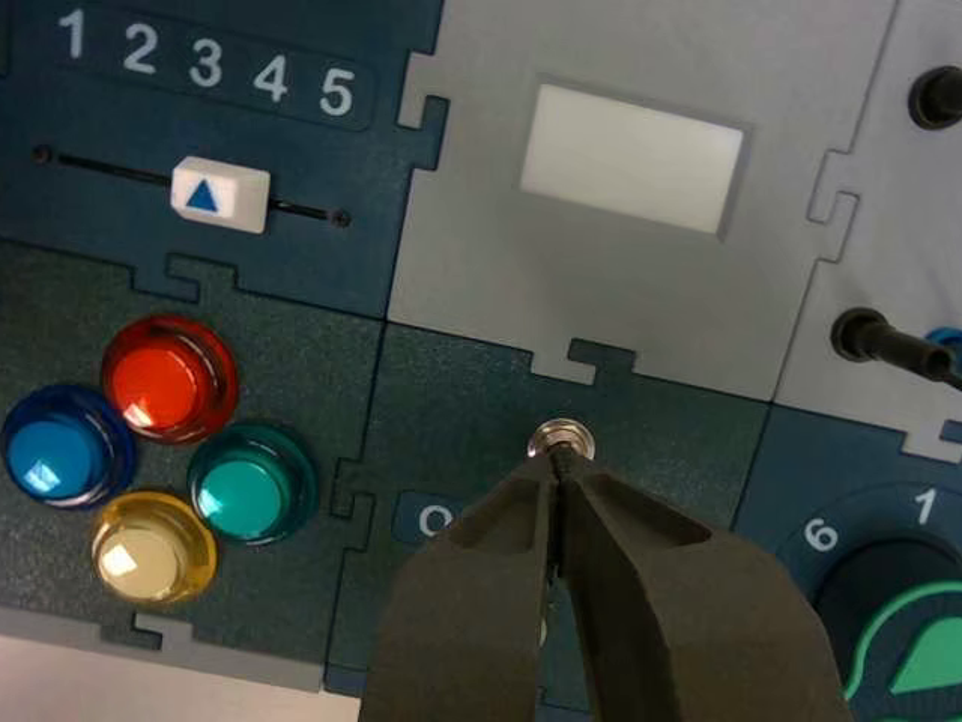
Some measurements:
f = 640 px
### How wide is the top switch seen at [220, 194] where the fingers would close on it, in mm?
That'd be about 13 mm.

